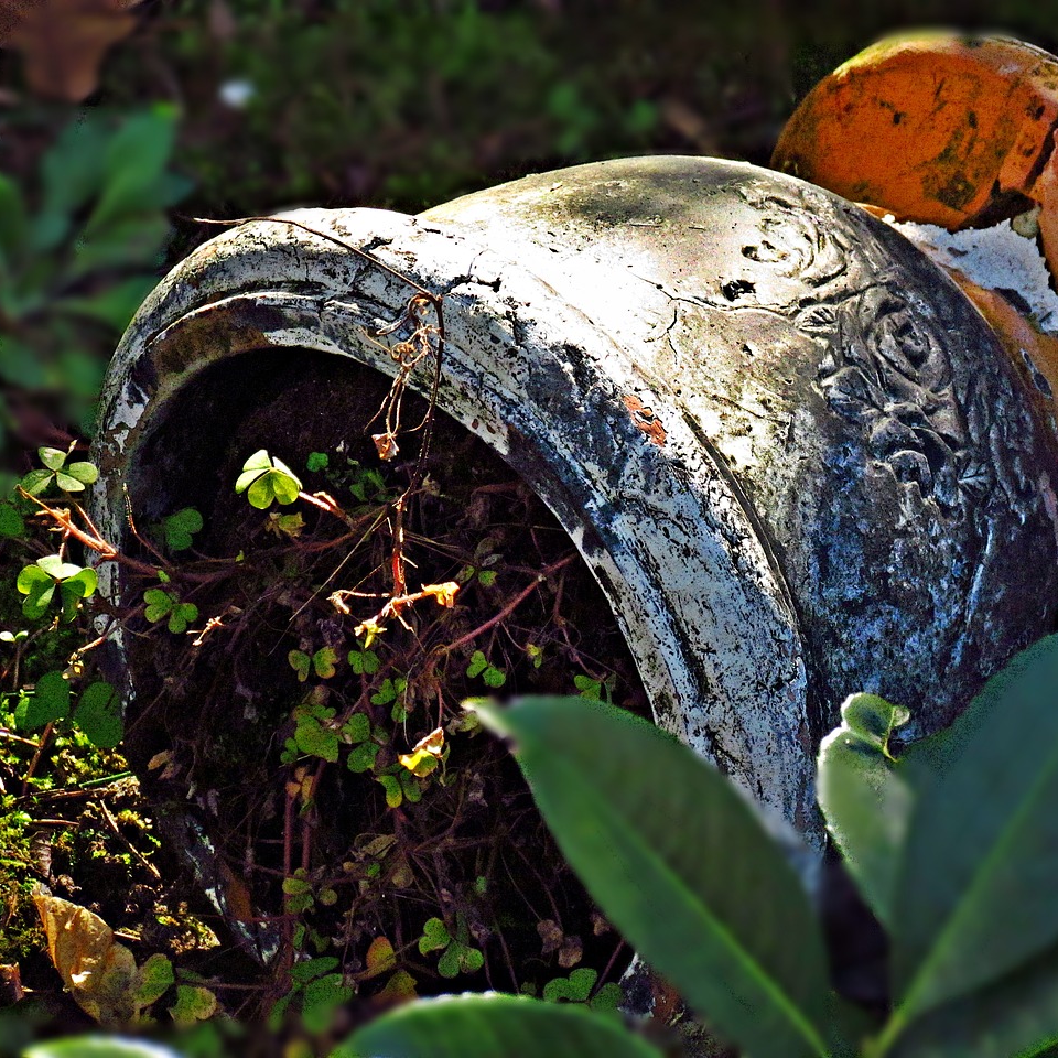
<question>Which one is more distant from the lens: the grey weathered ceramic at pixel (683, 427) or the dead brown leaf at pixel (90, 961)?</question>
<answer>The dead brown leaf is the farther one.</answer>
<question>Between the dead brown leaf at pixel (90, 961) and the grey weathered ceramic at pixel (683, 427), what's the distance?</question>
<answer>The distance is about 29.3 cm.</answer>
